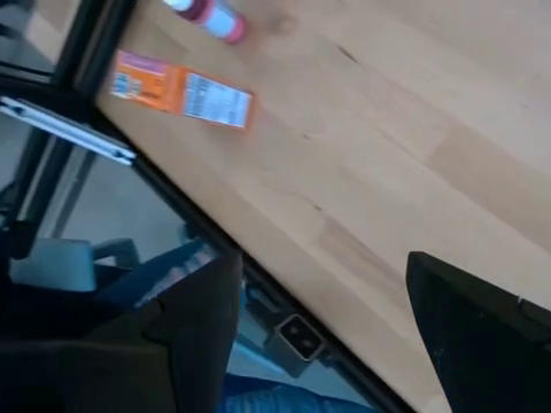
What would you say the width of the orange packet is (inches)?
1.5 inches
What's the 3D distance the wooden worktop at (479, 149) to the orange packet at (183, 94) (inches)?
10.0 inches
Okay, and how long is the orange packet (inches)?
5.1 inches
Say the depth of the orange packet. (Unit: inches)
12.3 inches
